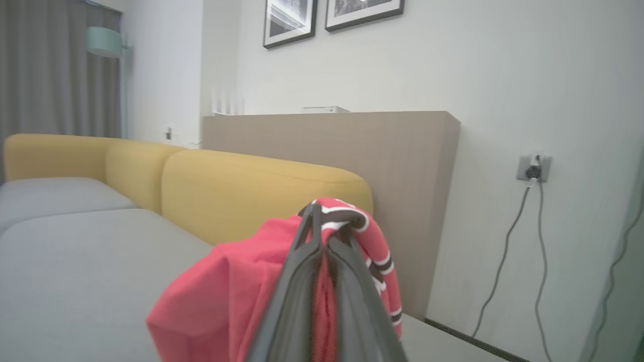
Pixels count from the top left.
Measured from the camera, the surface at (121, 37) is 218 cm away.
The z-distance from the camera to the surface at (279, 48) is 151 cm.
The distance between the camera and the surface at (301, 76) comes out to 143 cm.
The distance from the camera to the surface at (242, 99) is 177 cm.
Measured point to point, the surface at (431, 98) and the surface at (301, 76) are 76 cm apart.
As the crow flies, the surface at (181, 73) to the surface at (277, 105) is 80 cm.
